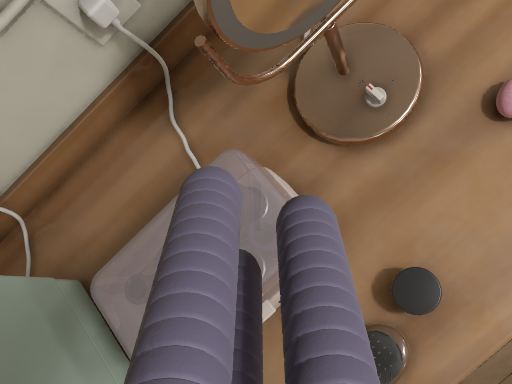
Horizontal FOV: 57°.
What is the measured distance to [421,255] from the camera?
52.9cm

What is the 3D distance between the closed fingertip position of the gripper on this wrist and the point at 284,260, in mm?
32

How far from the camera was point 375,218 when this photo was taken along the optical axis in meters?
0.55

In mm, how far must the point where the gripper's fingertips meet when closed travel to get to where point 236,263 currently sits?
42

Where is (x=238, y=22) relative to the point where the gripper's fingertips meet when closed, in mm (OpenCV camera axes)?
(-12, -143, 238)

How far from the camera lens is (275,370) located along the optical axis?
55.6 centimetres

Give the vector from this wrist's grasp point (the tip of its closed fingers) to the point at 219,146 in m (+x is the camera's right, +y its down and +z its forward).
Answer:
(-0.047, -0.069, 0.499)

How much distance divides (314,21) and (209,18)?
13.0cm

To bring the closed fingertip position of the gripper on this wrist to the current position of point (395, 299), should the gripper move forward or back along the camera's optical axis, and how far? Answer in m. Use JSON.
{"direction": "forward", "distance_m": 0.354}

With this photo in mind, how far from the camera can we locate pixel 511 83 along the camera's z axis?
0.50 meters

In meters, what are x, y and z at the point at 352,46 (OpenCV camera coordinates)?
(0.118, -0.178, 0.582)

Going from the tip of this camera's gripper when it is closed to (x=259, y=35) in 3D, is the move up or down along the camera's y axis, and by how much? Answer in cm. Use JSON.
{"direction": "up", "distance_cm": 14.2}

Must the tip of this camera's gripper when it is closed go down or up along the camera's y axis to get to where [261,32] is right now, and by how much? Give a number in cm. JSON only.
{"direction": "up", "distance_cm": 14.4}

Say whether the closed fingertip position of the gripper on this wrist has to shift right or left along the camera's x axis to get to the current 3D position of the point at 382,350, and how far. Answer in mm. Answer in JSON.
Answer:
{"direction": "right", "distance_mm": 135}

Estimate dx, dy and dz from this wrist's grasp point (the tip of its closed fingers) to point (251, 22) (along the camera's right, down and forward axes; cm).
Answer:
(-0.2, -14.6, 24.7)

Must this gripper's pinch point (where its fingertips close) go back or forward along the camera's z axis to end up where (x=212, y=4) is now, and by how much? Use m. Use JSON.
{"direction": "forward", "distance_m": 0.205}

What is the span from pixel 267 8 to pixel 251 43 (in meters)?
0.03

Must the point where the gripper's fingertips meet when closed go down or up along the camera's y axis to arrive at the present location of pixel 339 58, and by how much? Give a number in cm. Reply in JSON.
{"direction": "up", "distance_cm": 15.8}

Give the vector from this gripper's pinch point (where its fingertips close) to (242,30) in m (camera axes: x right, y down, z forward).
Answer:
(-0.009, -0.140, 0.248)
